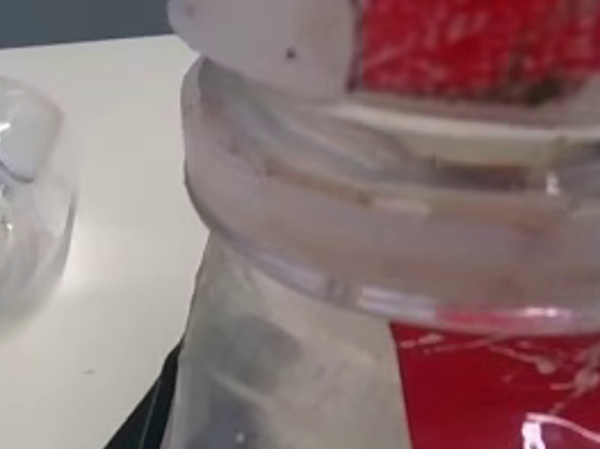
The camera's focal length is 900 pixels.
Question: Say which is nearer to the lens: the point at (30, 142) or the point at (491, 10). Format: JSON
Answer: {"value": "point at (491, 10)"}

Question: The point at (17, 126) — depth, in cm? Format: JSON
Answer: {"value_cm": 33.2}

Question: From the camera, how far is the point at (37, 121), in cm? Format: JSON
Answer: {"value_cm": 34.7}

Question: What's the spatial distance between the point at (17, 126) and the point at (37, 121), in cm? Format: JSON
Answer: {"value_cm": 1.6}

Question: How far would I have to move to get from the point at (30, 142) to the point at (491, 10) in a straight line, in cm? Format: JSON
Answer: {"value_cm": 29.6}

